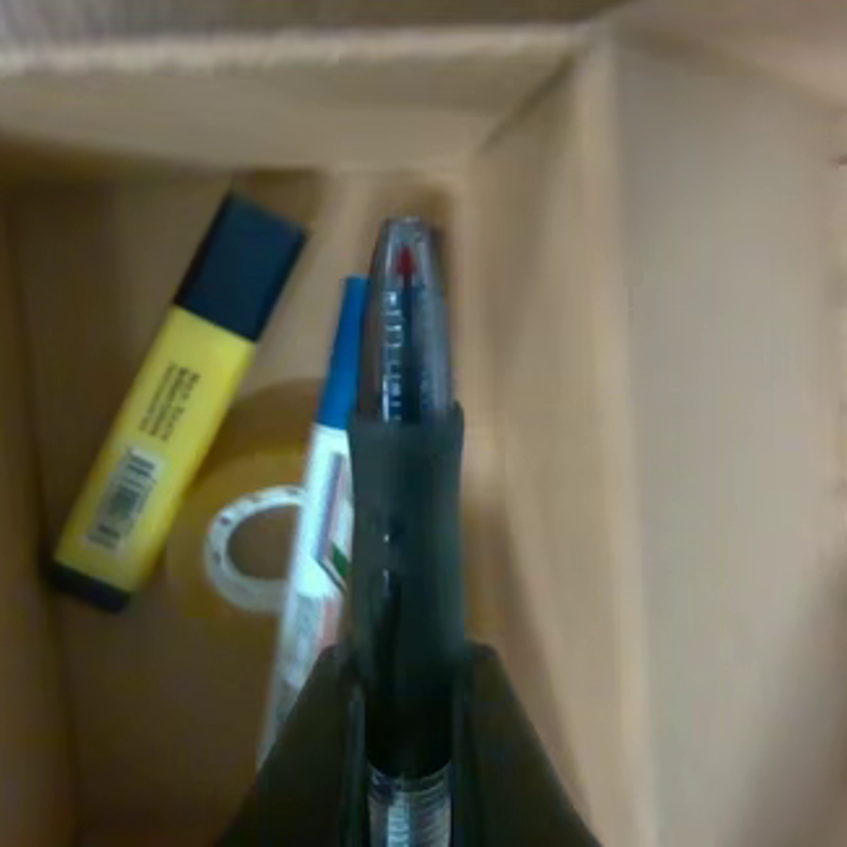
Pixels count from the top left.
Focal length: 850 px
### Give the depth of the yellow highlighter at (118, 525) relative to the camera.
22.3 centimeters.

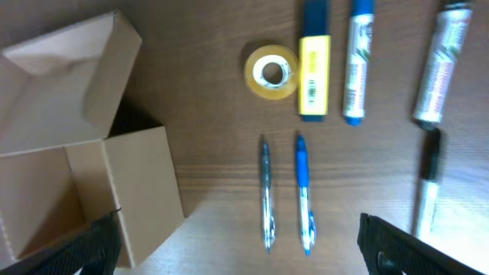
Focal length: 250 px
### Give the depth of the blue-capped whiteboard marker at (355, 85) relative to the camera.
23.6 centimeters.

